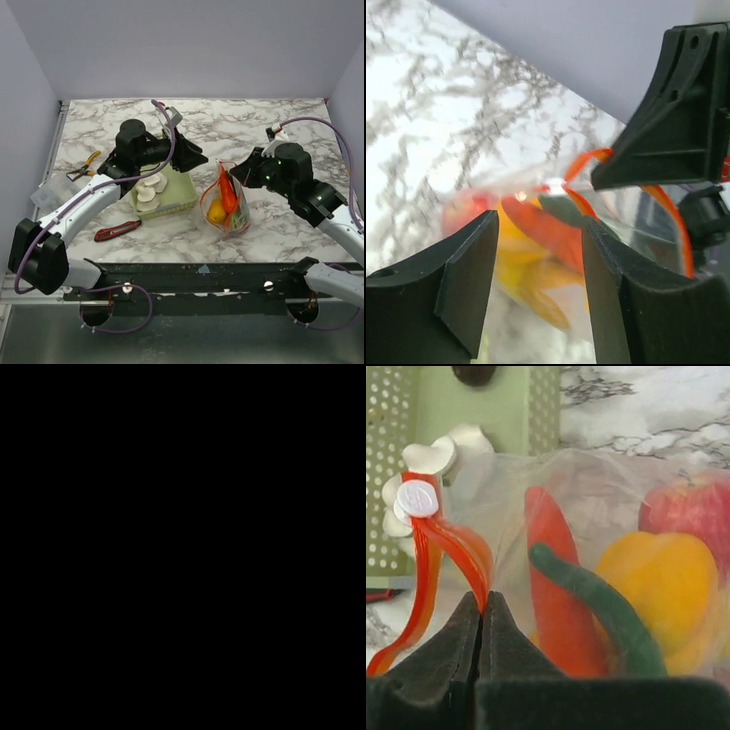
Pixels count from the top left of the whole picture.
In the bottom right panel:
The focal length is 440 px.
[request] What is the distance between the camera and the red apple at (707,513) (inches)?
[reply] 11.9 inches
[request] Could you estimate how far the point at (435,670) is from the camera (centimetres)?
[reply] 7.9 centimetres
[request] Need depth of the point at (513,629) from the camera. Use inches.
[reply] 4.2 inches
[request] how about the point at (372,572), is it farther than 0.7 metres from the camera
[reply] no
